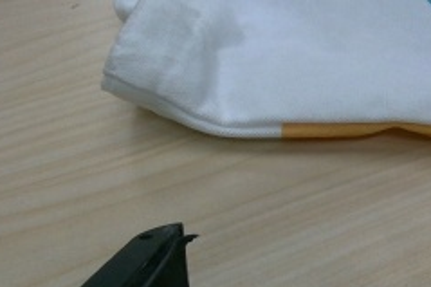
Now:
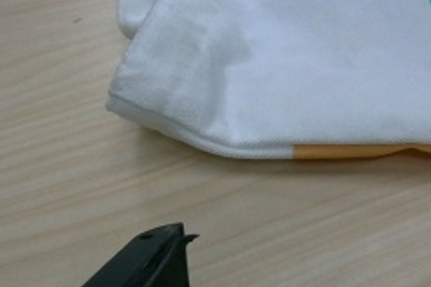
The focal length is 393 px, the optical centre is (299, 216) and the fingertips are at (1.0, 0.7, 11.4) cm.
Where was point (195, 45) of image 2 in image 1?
[188, 27]
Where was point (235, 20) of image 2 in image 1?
[228, 6]
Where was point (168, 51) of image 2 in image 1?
[161, 32]
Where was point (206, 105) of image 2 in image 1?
[198, 85]
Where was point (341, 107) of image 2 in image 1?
[329, 87]
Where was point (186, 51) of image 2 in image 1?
[179, 33]
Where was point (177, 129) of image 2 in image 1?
[170, 107]
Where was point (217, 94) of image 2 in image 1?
[209, 75]
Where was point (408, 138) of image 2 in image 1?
[392, 116]
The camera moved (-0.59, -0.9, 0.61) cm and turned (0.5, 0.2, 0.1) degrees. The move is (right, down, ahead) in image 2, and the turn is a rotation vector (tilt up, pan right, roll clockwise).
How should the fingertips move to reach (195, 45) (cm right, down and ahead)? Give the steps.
Same point in image 1: (188, 27)
Lens distortion: small
Corrected for the turn = (188, 27) rotated by (-0.5, -0.2, -0.1) degrees = (187, 31)
Disparity in y = 31 − 45 = -14 px
Pixels from centre = 31 − 216 = -185 px
Depth = (focal length × move down − pixels from centre × move ahead) ÷ disparity = (393 × (-0.9) − (-185) × 0.61) ÷ (-14) = (-353.7 − (-112.85)) ÷ (-14) = -240.85 ÷ (-14) = 17.2 cm
Right of the camera = (x − centre x) × depth ÷ focal length = (195 − 299) × 17.2 ÷ 393 = -4.6 cm
Down from the camera = (y − centre y) × depth ÷ focal length = (45 − 216) × 17.2 ÷ 393 = -7.5 cm
From the fingertips = (right, down, depth) − fingertips = (-4.6, -7.5, 17.2) − (1.0, 0.7, 11.4) = (-5.6, -8.2, 5.8) cm
Between the fingers? no
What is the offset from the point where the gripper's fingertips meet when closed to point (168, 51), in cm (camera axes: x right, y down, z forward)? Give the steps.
Same point in image 1: (161, 32)
Lens distortion: small
Corrected for the turn = (161, 32) rotated by (-0.5, -0.2, -0.1) degrees = (160, 36)
Disparity in y = 36 − 51 = -15 px
Pixels from centre = 36 − 216 = -180 px
Depth = (focal length × move down − pixels from centre × move ahead) ÷ disparity = (393 × (-0.9) − (-180) × 0.61) ÷ (-15) = (-353.7 − (-109.8)) ÷ (-15) = -243.9 ÷ (-15) = 16.3 cm
Right of the camera = (x − centre x) × depth ÷ focal length = (168 − 299) × 16.3 ÷ 393 = -5.4 cm
Down from the camera = (y − centre y) × depth ÷ focal length = (51 − 216) × 16.3 ÷ 393 = -6.8 cm
From the fingertips = (right, down, depth) − fingertips = (-5.4, -6.8, 16.3) − (1.0, 0.7, 11.4) = (-6.4, -7.5, 4.9) cm
Between the fingers? no
